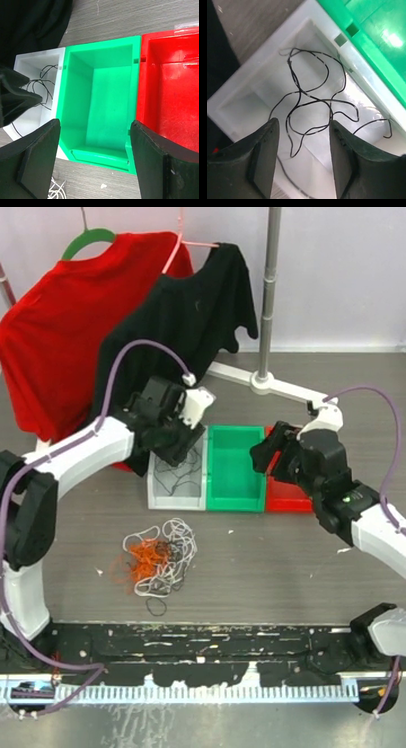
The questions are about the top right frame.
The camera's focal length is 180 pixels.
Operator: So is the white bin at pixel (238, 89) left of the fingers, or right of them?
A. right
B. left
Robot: B
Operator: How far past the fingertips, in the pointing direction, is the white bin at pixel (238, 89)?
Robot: 1.3 centimeters
